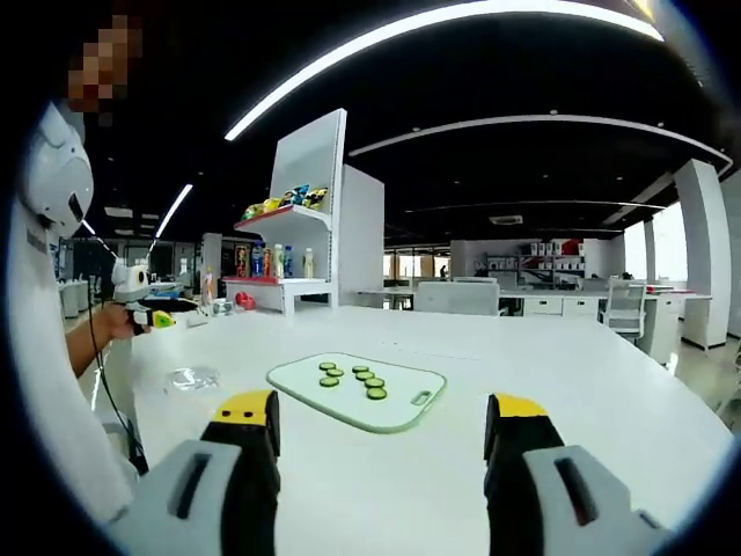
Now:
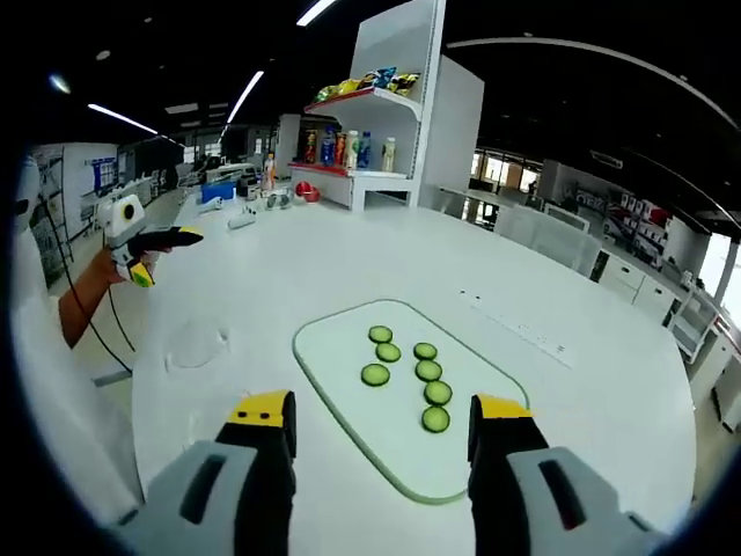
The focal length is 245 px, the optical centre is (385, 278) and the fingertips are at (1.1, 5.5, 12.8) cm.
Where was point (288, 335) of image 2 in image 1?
[262, 374]
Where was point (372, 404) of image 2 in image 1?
[331, 394]
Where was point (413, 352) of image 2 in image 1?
[352, 370]
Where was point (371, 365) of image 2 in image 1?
[325, 378]
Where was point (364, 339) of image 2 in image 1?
[316, 370]
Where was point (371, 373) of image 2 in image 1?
[326, 381]
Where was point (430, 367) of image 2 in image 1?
[365, 374]
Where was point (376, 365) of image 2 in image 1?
[328, 378]
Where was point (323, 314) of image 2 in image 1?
[285, 362]
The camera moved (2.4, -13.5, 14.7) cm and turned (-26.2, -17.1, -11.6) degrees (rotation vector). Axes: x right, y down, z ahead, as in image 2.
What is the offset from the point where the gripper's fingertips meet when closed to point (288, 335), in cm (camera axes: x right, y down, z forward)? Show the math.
Same point in image 1: (262, 374)
Lens distortion: too large to triangulate
Depth by eye ≈ 31.5 cm
Right of the camera ≈ -13.5 cm
Down from the camera ≈ 7.9 cm
Offset = (right, down, depth) - fingertips = (-13.5, 7.9, 31.5) - (1.1, 5.5, 12.8) = (-14.6, 2.4, 18.7) cm
Between the fingers? no
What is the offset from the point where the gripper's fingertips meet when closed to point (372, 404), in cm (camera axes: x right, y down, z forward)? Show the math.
Same point in image 1: (331, 394)
Lens distortion: small
Corrected for the turn = (331, 394) rotated by (26.2, 17.1, 11.6) degrees = (398, 269)
Shift in y = 269 - 404 = -135 px
Pixels from centre = 269 - 278 = -9 px
Depth = (focal length × move down - pixels from centre × move ahead) / shift = (245 × (-13.5) - (-9) × 14.7) / (-135) = (-3307.5 - (-132.3)) / (-135) = -3175.2 / (-135) = 23.5 cm
Right of the camera ≈ -1.4 cm
Down from the camera ≈ 13.3 cm
Offset = (right, down, depth) - fingertips = (-1.4, 13.3, 23.5) - (1.1, 5.5, 12.8) = (-2.5, 7.8, 10.7) cm
Between the fingers? no
